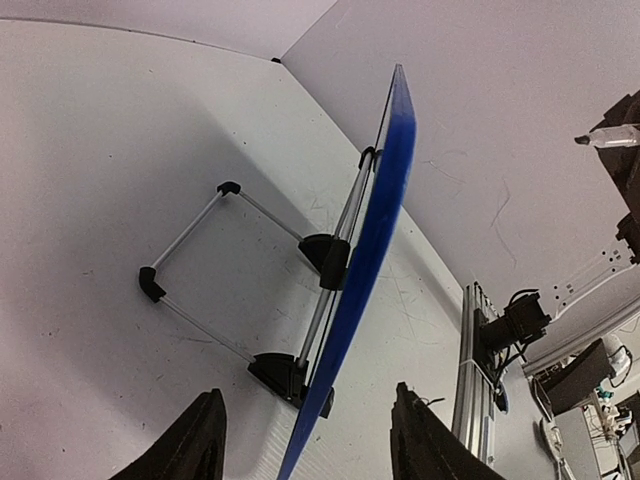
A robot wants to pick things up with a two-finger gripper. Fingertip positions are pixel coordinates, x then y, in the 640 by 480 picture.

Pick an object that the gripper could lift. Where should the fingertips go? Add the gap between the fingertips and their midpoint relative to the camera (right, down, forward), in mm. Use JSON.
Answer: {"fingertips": [[185, 352], [234, 326]], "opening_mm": 50, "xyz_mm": [-71, 75, 228]}

